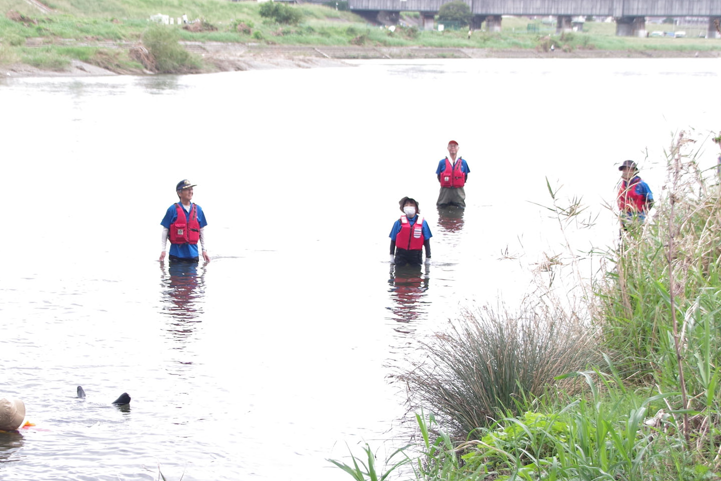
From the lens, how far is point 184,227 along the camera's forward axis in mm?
14475

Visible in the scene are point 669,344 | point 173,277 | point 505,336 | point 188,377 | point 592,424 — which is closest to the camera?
point 592,424

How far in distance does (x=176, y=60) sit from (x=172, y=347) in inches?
2422

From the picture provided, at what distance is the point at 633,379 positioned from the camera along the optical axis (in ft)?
24.1

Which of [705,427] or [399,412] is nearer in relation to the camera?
[705,427]

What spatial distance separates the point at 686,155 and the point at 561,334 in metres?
1.89

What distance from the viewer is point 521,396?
7.62 metres

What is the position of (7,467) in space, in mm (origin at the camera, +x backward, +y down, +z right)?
(-7983, 1831, -2849)

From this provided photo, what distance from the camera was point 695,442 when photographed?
5473mm

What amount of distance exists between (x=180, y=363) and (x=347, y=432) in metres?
2.81

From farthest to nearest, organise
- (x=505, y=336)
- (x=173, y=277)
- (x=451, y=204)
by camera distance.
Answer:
(x=451, y=204) → (x=173, y=277) → (x=505, y=336)

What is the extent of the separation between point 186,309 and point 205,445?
4.81 meters

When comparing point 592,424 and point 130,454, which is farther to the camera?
point 130,454

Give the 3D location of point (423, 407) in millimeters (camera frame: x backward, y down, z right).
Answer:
(-8156, 1367, 513)

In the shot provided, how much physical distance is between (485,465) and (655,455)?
1.03 meters

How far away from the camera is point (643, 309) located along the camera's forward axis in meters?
7.81

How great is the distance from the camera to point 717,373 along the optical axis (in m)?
6.01

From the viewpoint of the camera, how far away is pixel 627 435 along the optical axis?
518cm

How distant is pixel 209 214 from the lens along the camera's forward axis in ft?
68.3

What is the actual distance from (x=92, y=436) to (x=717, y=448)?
17.6ft

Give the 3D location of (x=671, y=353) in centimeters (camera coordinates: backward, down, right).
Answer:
(-659, 74, 205)

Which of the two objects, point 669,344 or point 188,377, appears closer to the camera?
point 669,344

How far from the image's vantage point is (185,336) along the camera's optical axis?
11.9m
